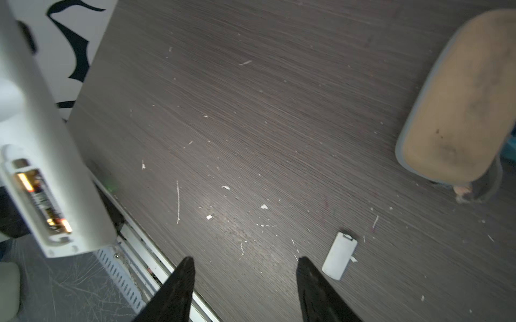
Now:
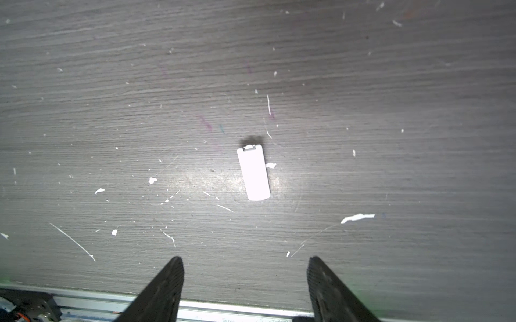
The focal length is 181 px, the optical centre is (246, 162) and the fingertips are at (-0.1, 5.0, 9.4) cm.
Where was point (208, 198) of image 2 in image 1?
[291, 246]
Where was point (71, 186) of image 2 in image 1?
[211, 172]
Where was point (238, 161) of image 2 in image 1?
[331, 239]
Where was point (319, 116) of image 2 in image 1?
[407, 253]
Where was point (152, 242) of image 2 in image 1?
[227, 243]
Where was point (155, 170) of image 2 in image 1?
[271, 203]
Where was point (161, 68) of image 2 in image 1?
[321, 158]
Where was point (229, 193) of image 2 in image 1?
[309, 254]
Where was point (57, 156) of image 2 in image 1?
[221, 153]
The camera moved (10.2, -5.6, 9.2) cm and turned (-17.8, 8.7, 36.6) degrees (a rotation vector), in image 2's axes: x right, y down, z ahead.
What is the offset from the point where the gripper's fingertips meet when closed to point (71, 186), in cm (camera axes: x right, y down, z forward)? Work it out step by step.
In image 1: (211, 172)
Lens distortion: small
With the camera's turn undone = (211, 172) rotated by (17.8, -8.7, -36.6) degrees = (178, 147)
Parallax in x = 178 − 71 = 107 px
Pixels from centre = 178 − 246 = -68 px
Depth = (focal length × move right − pixels from centre × move ahead) ÷ parallax = (181 × 10.2 − (-68) × 9.2) ÷ 107 = (1846.2 − (-625.6)) ÷ 107 = 2471.8 ÷ 107 = 23.1 cm
Right of the camera ≈ -22.5 cm
Down from the camera ≈ 2.9 cm
Offset = (right, down, depth) − fingertips = (-22.5, 2.9, 23.1) − (-0.1, 5.0, 9.4) = (-22.4, -2.1, 13.7) cm
Would the fingertips close on that exact spot? no
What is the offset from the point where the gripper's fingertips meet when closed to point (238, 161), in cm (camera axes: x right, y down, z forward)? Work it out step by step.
In image 1: (331, 239)
Lens distortion: small
With the camera's turn undone = (331, 239) rotated by (17.8, -8.7, -36.6) degrees = (308, 129)
Parallax in x = 308 − 238 = 70 px
Pixels from centre = 308 − 246 = 62 px
Depth = (focal length × move right − pixels from centre × move ahead) ÷ parallax = (181 × 10.2 − 62 × 9.2) ÷ 70 = (1846.2 − 570.4) ÷ 70 = 1275.8 ÷ 70 = 18.2 cm
Right of the camera = (x − centre x) × depth ÷ focal length = (238 − 246) × 18.2 ÷ 181 = -0.8 cm
Down from the camera = (y − centre y) × depth ÷ focal length = (161 − 162) × 18.2 ÷ 181 = -0.1 cm
Offset = (right, down, depth) − fingertips = (-0.8, -0.1, 18.2) − (-0.1, 5.0, 9.4) = (-0.7, -5.1, 8.8) cm
Would the fingertips close on that exact spot? no
